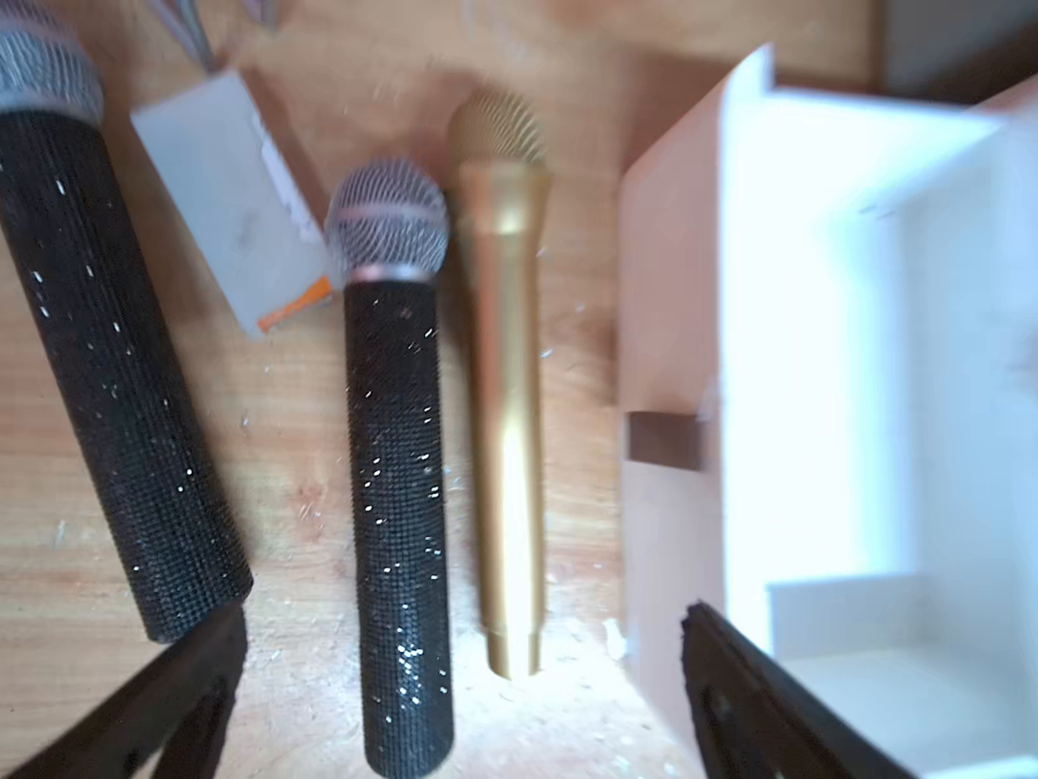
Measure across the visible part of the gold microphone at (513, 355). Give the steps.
Actual span ≈ 23.6 cm
Edge pixels: (495, 90), (535, 672)
Apparent span = √((535 − 495)² + (672 − 90)²) = 583 px
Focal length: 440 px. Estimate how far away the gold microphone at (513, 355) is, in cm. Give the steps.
Depth = focal length × actual span / apparent span = 440 × 23.6 / 583 = 17.8 cm
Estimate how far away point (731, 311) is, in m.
0.15
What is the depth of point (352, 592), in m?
0.20
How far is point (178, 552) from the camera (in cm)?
16.2
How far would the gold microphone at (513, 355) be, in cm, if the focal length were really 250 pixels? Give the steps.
Depth = focal length × actual span / apparent span = 250 × 23.6 / 583 = 10.1 cm
